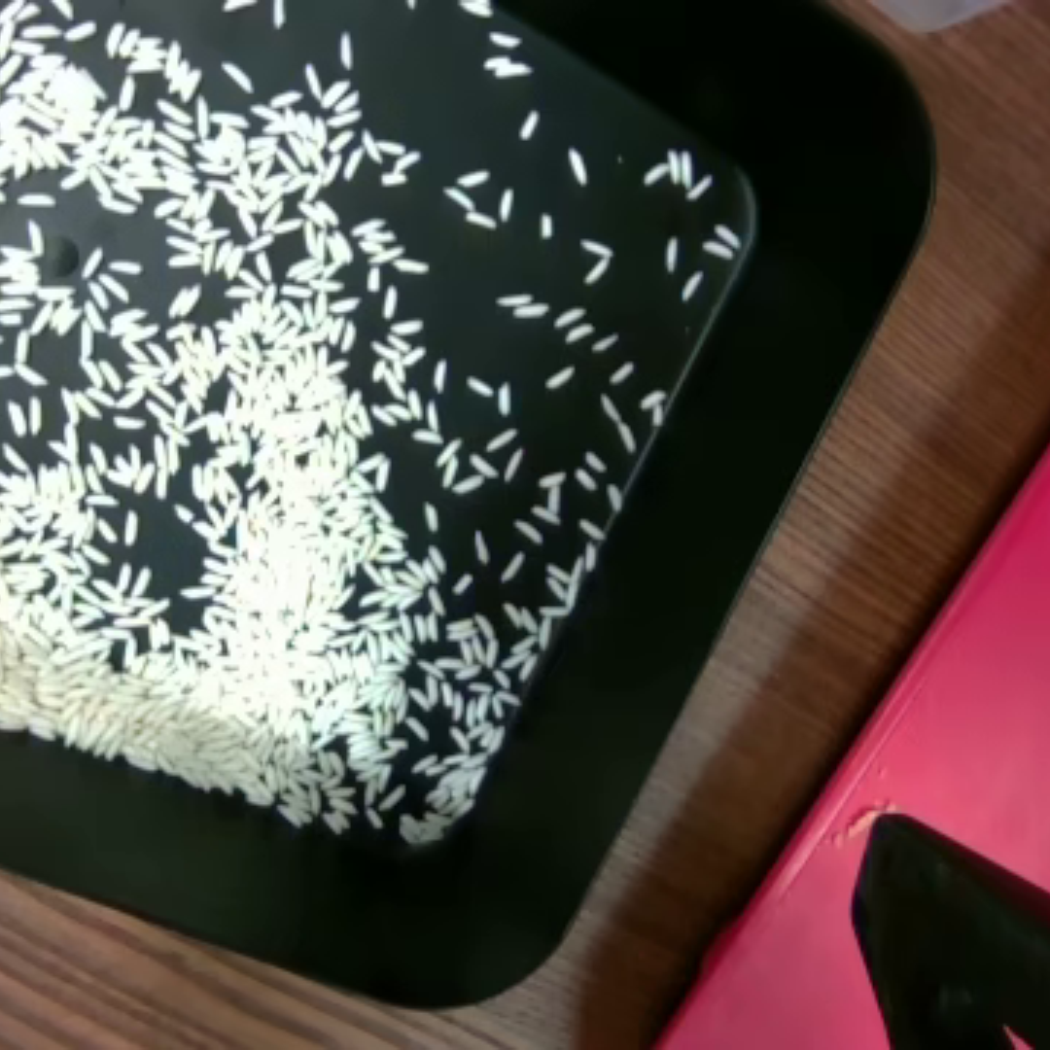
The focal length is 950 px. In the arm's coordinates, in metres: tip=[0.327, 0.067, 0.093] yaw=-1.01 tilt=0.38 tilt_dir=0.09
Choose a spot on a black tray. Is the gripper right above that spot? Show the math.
Black tray: pixel (421, 928)
Going straight down, the gripper lands at: (313, 637)
Offset right in the image ~ 0.019 m
Offset up in the image ~ -0.056 m
Image right, in the arm's axes = (cos(yaw), sin(yaw)) = (cos(-1.01), sin(-1.01)) = (0.532, -0.847)
Image up, in the arm's axes = (-sin(yaw), cos(yaw)) = (0.847, 0.532)
Move = offset right * image right + offset up * image up = 0.019 * (0.532, -0.847) + (-0.056) * (0.847, 0.532) = (-0.037, -0.046) m
Goal = tip + move = (0.327, 0.067) + (-0.037, -0.046) = (0.290, 0.021) m
Length of the move = sqrt((-0.037)**2 + (-0.046)**2) = 0.059 m
Lined up (within 0.02 m)? 0.059 >= 0.02, so no
